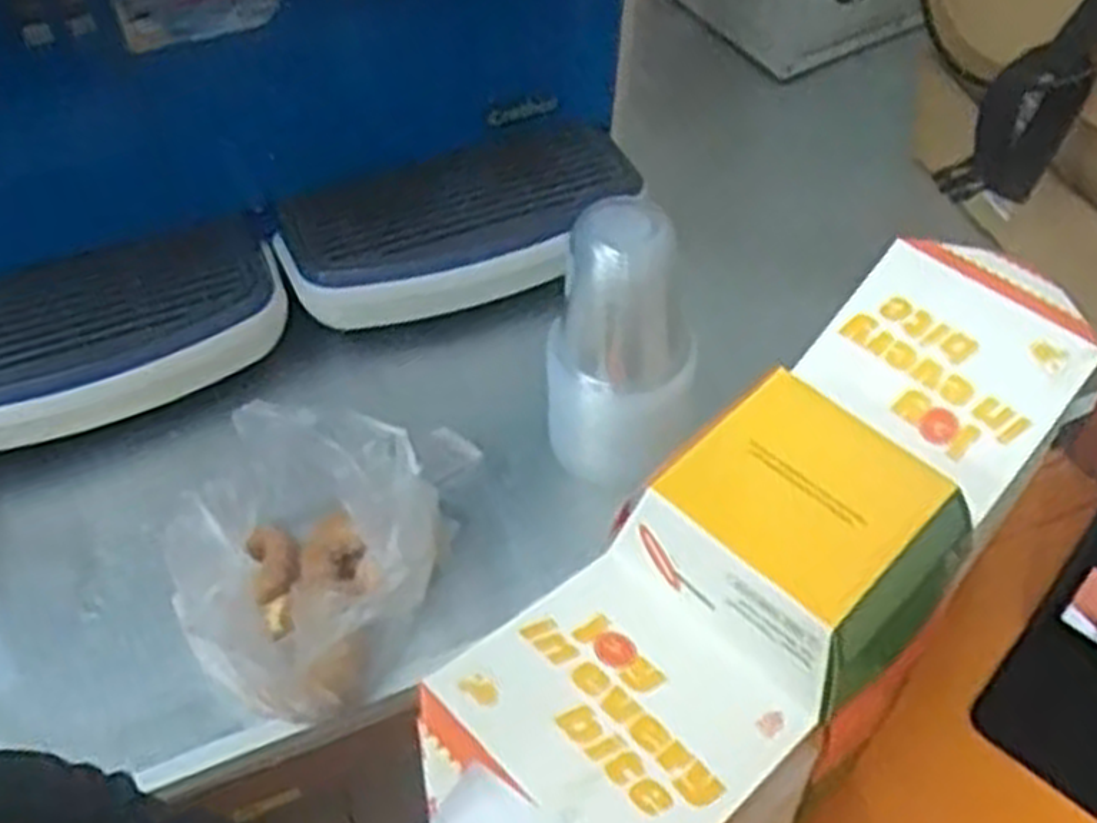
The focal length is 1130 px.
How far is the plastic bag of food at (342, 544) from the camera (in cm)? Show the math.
Endpoints: (367, 415), (247, 711)
Actual span ≈ 17.5 cm
Apparent span = √((367 − 247)² + (711 − 415)²) = 319 px
Depth = focal length × actual span / apparent span = 1130 × 17.5 / 319 = 62.0 cm
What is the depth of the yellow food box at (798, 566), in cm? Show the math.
Endpoints: (698, 436), (919, 631)
Actual span ≈ 12.0 cm
Apparent span = √((919 − 698)² + (631 − 436)²) = 295 px
Depth = focal length × actual span / apparent span = 1130 × 12.0 / 295 = 46.0 cm
